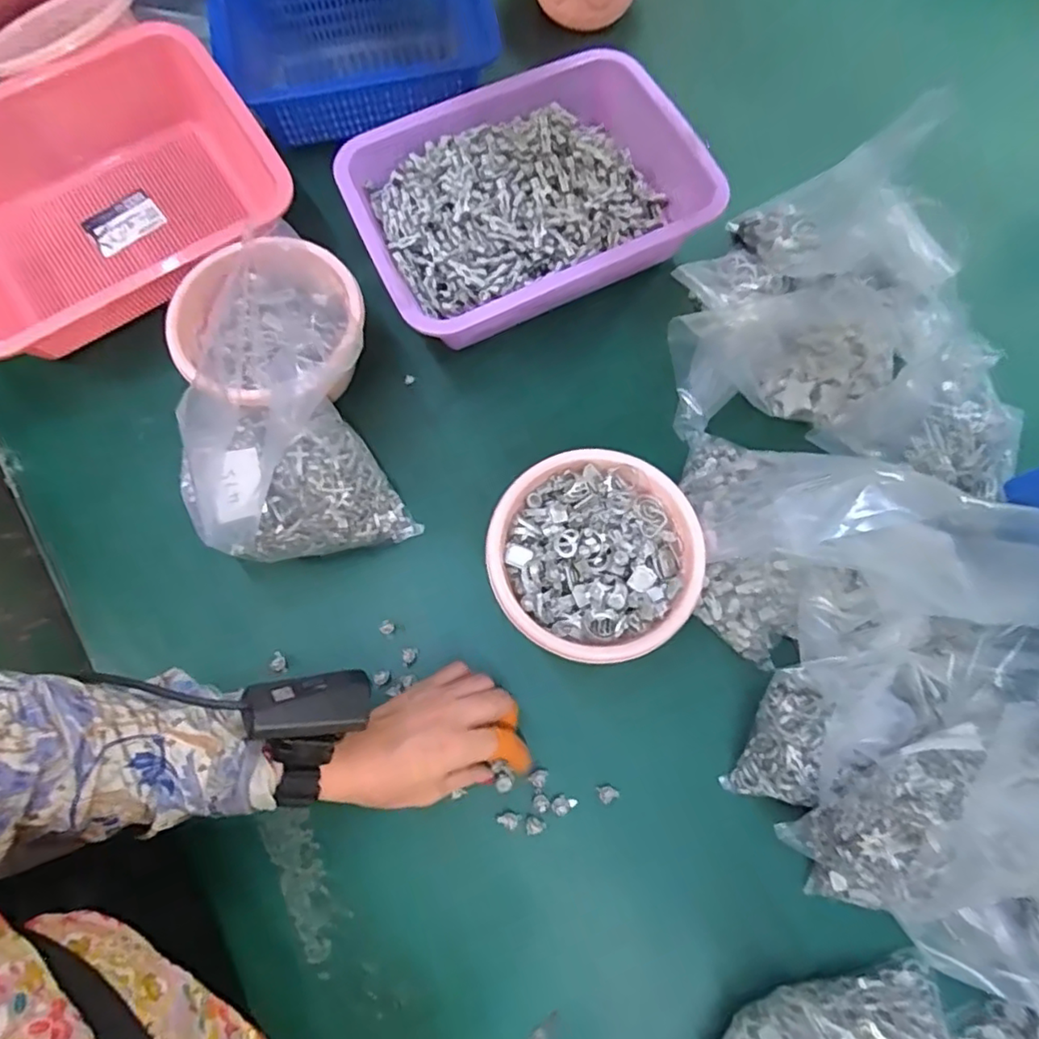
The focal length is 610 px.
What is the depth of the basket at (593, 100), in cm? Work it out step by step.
Edges: (370, 259), (688, 122)
Real size: about 32.1 cm
Size in pixels = sqrt((688 - 370)^2 + (259 - 122)^2) = 346 px
Distance = focal length * real size / size in pixels = 610 * 32.1 / 346 = 56.6 cm
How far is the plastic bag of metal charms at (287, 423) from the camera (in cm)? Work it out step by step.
Edges: (237, 244), (323, 555)
Real size: about 26.5 cm
Size in pixels = sqrt((323 - 237)^2 + (555 - 244)^2) = 323 px
Distance = focal length * real size / size in pixels = 610 * 26.5 / 323 = 50.0 cm
